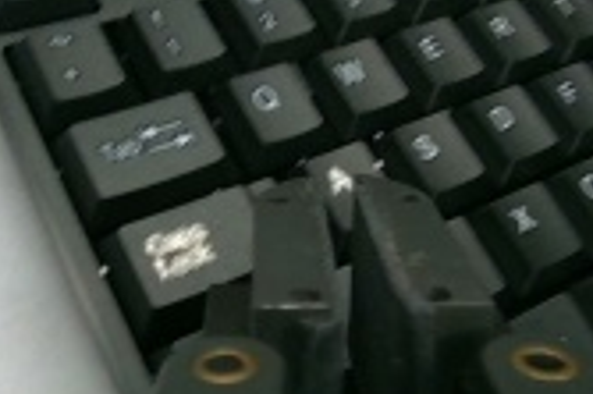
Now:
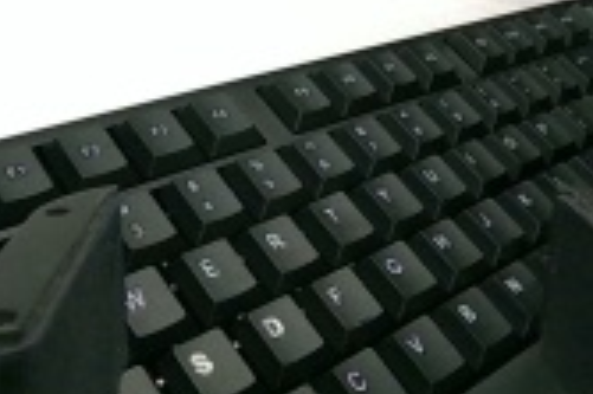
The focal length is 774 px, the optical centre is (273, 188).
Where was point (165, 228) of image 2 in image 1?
[383, 1]
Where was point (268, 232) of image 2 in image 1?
[495, 16]
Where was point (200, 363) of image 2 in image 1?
[424, 148]
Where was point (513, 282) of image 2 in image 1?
out of view
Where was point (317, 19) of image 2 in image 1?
out of view
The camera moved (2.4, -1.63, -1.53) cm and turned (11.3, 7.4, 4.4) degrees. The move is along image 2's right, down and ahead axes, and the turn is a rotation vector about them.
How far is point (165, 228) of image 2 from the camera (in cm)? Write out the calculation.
Match in image 1: (383, 1)
Lens distortion: small
Corrected for the turn = (383, 1) rotated by (-11.3, -7.4, -4.4) degrees = (272, 154)
Disparity in x = 272 - 165 = 107 px
Pixels from centre = 272 - 273 = -1 px
Depth = (focal length * move right - pixels from centre * move ahead) / disparity = (774 * 2.4 - (-1) * (-1.53)) / 107 = (1857.6 - 1.53) / 107 = 1856.07 / 107 = 17.3 cm
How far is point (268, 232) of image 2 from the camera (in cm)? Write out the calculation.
Match in image 1: (495, 16)
Lens distortion: small
Corrected for the turn = (495, 16) rotated by (-11.3, -7.4, -4.4) degrees = (379, 162)
Disparity in x = 379 - 268 = 111 px
Pixels from centre = 379 - 273 = 106 px
Depth = (focal length * move right - pixels from centre * move ahead) / disparity = (774 * 2.4 - 106 * (-1.53)) / 111 = (1857.6 - (-162.18)) / 111 = 2019.78 / 111 = 18.2 cm
